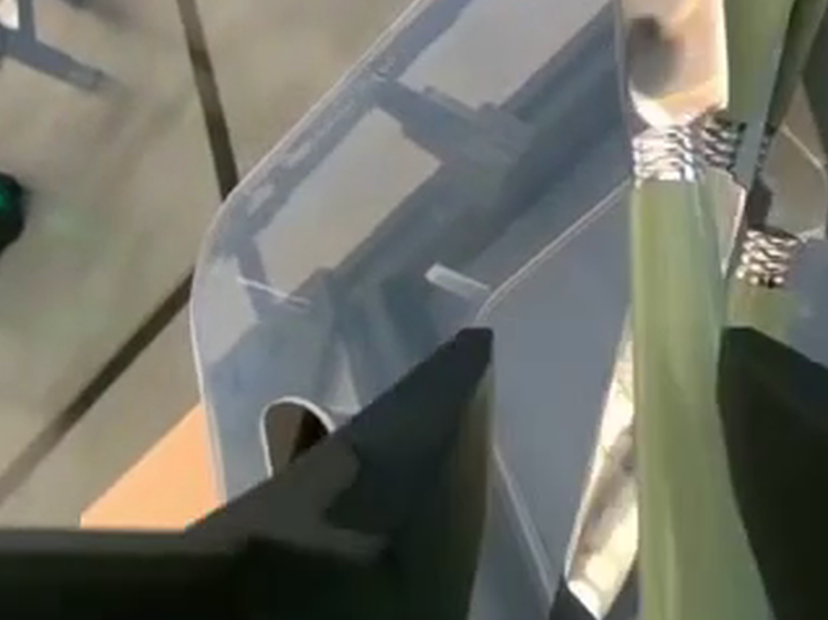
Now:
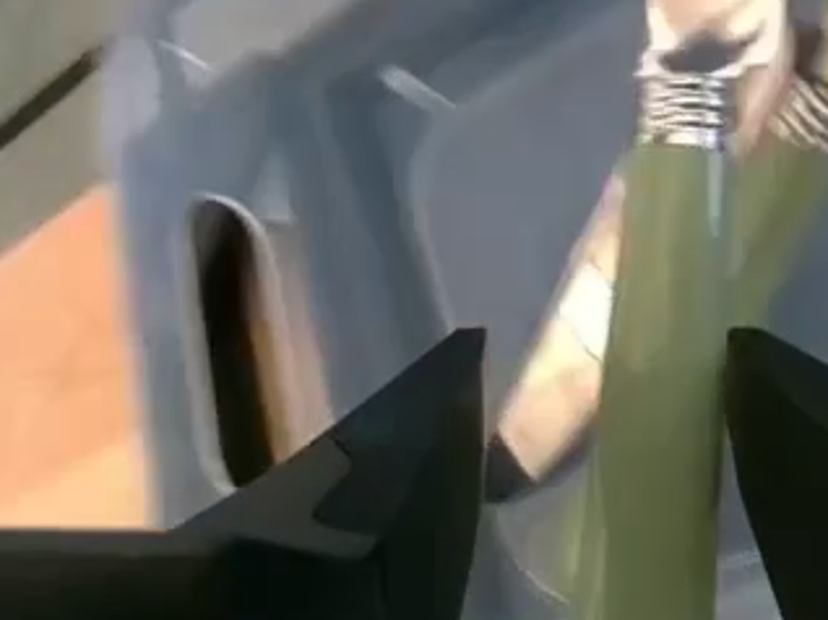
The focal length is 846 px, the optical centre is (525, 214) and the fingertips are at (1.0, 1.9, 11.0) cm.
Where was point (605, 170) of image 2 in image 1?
[620, 313]
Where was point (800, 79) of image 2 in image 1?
[756, 232]
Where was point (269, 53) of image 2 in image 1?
[331, 267]
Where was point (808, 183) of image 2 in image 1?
[775, 313]
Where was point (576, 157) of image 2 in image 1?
[597, 311]
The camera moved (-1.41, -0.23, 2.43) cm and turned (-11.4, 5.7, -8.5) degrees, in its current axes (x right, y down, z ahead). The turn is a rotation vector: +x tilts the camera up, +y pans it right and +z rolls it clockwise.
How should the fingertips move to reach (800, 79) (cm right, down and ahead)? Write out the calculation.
Match in image 1: (756, 232)
Lens distortion: small
Corrected for the turn = (756, 232) rotated by (11.4, -5.7, 8.5) degrees = (677, 92)
Shift in x = 677 - 800 = -123 px
Pixels from centre = 677 - 525 = 152 px
Depth = (focal length * move right - pixels from centre * move ahead) / shift = (846 * (-1.41) - 152 * 2.43) / (-123) = (-1192.86 - 369.36) / (-123) = -1562.22 / (-123) = 12.7 cm
Right of the camera = (x - centre x) * depth / focal length = (800 - 525) * 12.7 / 846 = 4.1 cm
Down from the camera = (y - centre y) * depth / focal length = (79 - 214) * 12.7 / 846 = -2.0 cm
Offset = (right, down, depth) - fingertips = (4.1, -2.0, 12.7) - (1.0, 1.9, 11.0) = (3.1, -3.9, 1.7) cm
Is that point where the fingertips would close? no
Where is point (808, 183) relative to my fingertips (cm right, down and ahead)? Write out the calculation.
Match in image 1: (775, 313)
Lens distortion: small
Corrected for the turn = (775, 313) rotated by (11.4, -5.7, 8.5) degrees = (680, 173)
Shift in x = 680 - 808 = -128 px
Pixels from centre = 680 - 525 = 155 px
Depth = (focal length * move right - pixels from centre * move ahead) / shift = (846 * (-1.41) - 155 * 2.43) / (-128) = (-1192.86 - 376.65) / (-128) = -1569.51 / (-128) = 12.3 cm
Right of the camera = (x - centre x) * depth / focal length = (808 - 525) * 12.3 / 846 = 4.1 cm
Down from the camera = (y - centre y) * depth / focal length = (183 - 214) * 12.3 / 846 = -0.5 cm
Offset = (right, down, depth) - fingertips = (4.1, -0.5, 12.3) - (1.0, 1.9, 11.0) = (3.1, -2.4, 1.3) cm
Is that point where the fingertips would close? no
